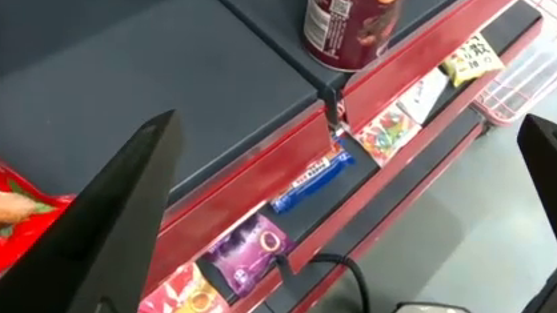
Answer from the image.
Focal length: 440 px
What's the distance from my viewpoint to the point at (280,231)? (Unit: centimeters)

66.7

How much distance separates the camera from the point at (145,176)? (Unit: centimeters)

10.1

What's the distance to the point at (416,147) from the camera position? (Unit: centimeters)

81.4

